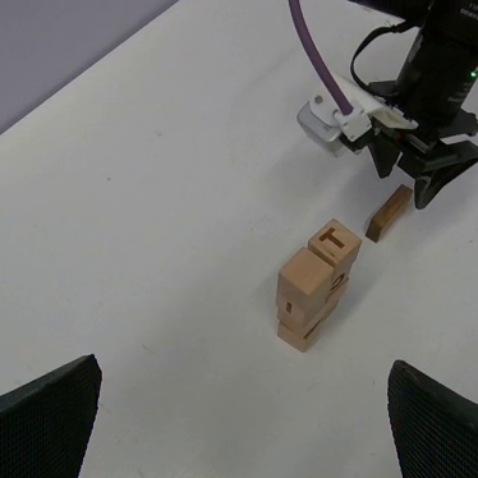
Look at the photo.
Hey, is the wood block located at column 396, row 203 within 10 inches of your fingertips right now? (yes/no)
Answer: no
